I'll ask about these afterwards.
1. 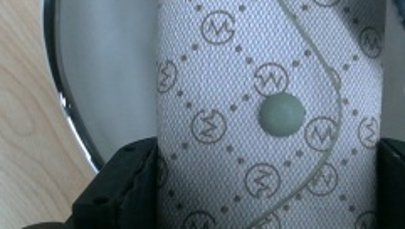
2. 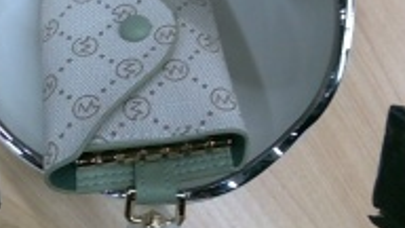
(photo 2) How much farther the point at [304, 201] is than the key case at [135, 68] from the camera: 120 mm.
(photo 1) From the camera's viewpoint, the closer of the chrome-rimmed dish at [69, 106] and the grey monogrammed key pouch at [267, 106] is the grey monogrammed key pouch.
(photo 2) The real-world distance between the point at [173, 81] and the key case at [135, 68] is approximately 13 mm.
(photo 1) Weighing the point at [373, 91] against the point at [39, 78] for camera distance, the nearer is the point at [373, 91].
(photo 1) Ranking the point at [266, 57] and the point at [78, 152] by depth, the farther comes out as the point at [78, 152].
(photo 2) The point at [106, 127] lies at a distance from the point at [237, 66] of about 62 mm.
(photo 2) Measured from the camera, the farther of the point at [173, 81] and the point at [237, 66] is the point at [237, 66].
